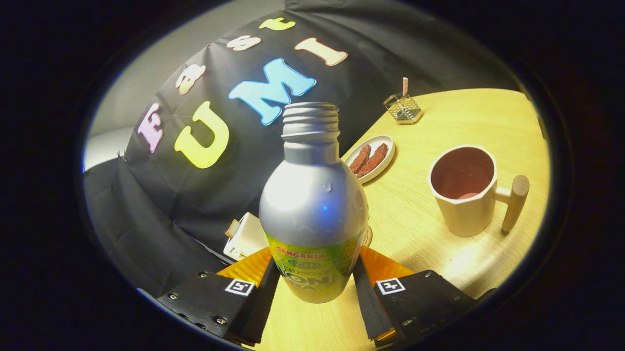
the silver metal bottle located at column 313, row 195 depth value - 7.4 centimetres
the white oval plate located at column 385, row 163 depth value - 38.3 centimetres
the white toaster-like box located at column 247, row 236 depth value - 40.1 centimetres
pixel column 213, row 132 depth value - 59.7 centimetres
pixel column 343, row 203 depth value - 7.6 centimetres
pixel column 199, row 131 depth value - 58.6 centimetres
